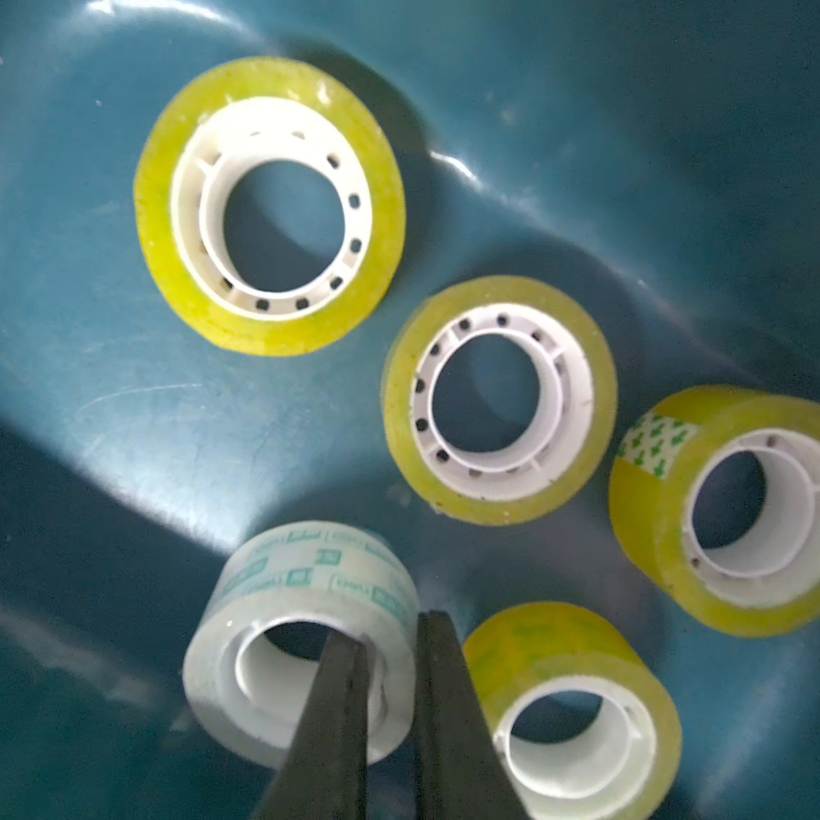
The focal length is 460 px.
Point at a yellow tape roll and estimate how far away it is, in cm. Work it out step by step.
Location: (755, 588)
Edge pixels: (721, 631), (765, 393)
Span in the image = sqrt((765 - 721)^2 + (631 - 393)^2) = 242 px
Actual span: about 4.7 cm
Distance = focal length * actual span / span in the image = 460 * 4.7 / 242 = 8.9 cm
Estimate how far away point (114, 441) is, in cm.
10.3
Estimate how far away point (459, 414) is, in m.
0.104
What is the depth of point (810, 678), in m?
0.113
